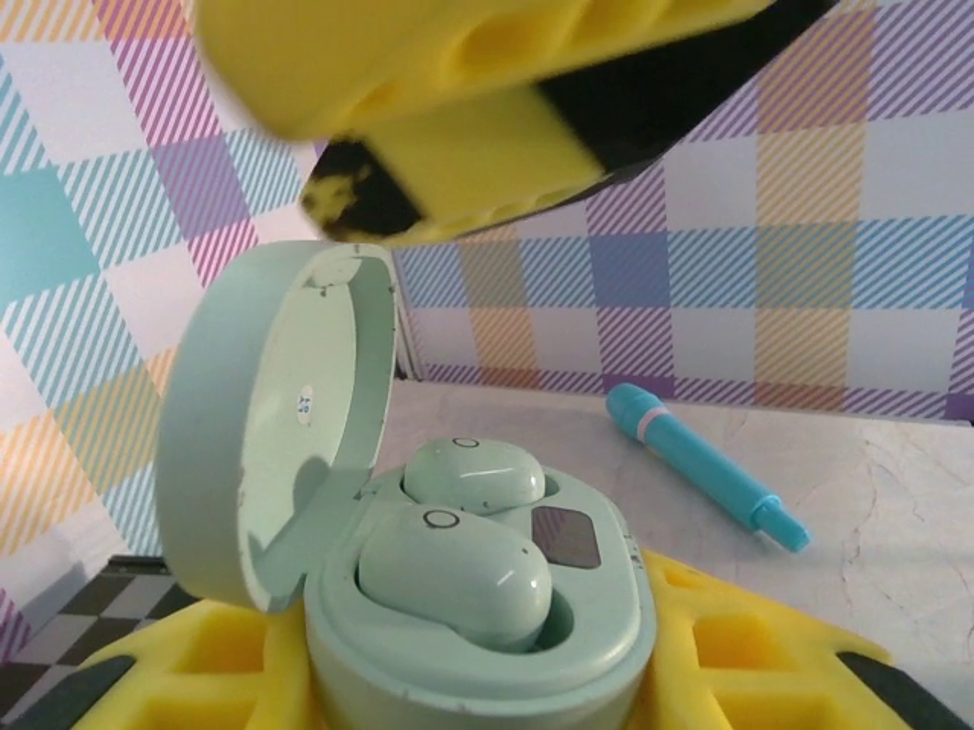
(1) Going by the image alone, is the lid on the right or the left of the blue tube?
Solution: Left.
(2) camera-relative depth of the lid versus the blue tube: closer or farther?
Solution: Closer.
(3) In the picture, would the mint green charging case near (x=268, y=495) be moved right or left to get to the blue tube?
Solution: Right.
